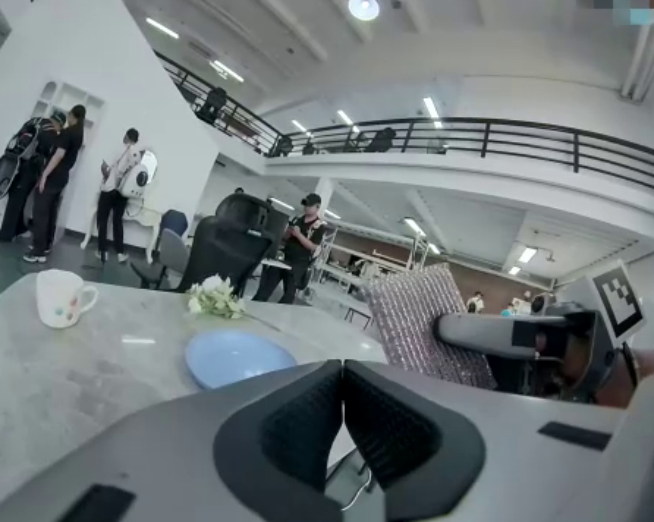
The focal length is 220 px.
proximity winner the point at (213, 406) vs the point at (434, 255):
point at (213, 406)
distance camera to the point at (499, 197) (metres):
2.17
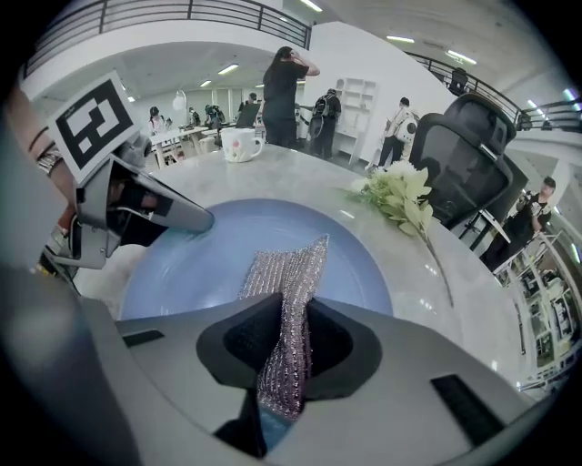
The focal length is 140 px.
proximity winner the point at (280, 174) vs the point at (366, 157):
point at (280, 174)
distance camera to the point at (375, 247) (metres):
0.19
